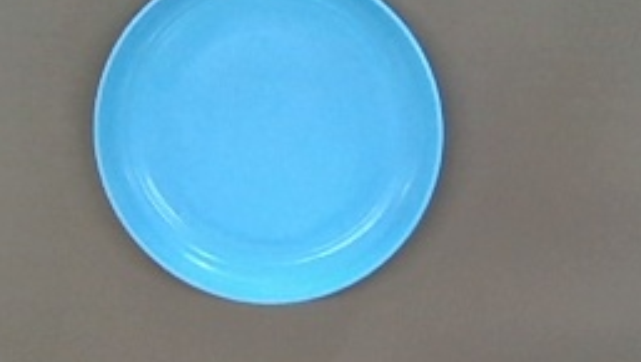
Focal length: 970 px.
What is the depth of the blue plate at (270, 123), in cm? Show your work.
Real size ~ 20.0 cm
Edge pixels: (96, 131), (442, 131)
Size in the image = 442 - 96 = 346 px
Distance from the camera = focal length * real size / size in the image = 970 * 20.0 / 346 = 56.1 cm
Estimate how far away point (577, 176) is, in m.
0.577
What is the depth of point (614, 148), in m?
0.572
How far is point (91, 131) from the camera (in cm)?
57.4
